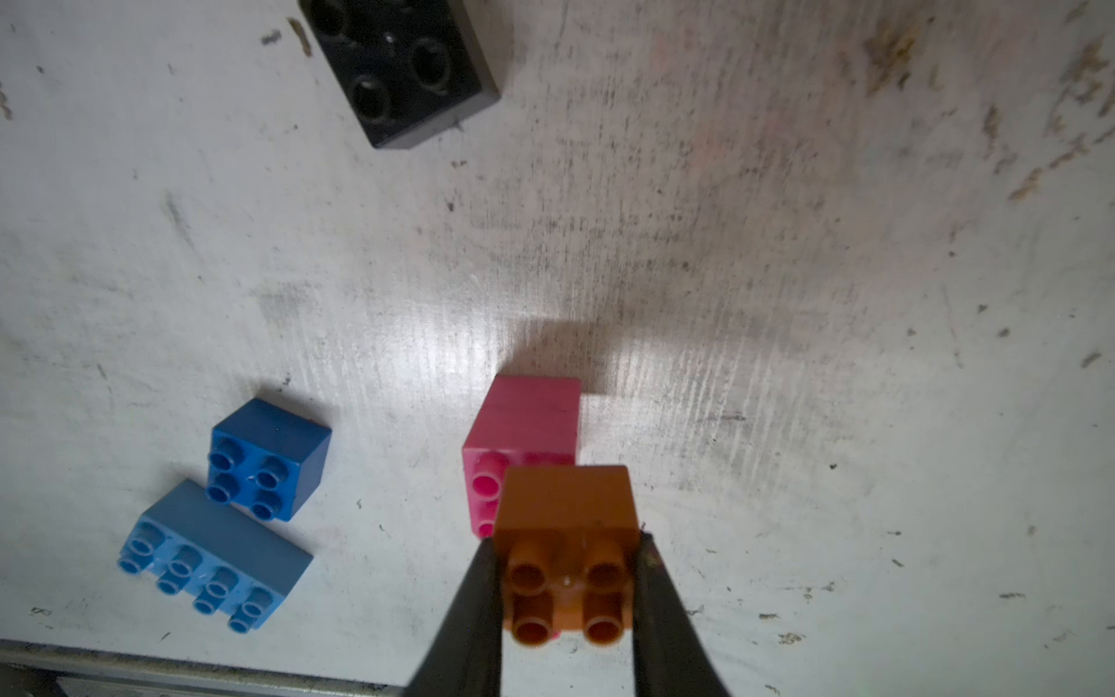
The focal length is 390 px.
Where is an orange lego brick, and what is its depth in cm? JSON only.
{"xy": [567, 501], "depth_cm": 9.6}
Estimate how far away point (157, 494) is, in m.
0.17
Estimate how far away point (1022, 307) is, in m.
0.12
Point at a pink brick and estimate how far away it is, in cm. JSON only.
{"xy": [524, 434], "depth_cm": 11.3}
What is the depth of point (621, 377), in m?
0.14
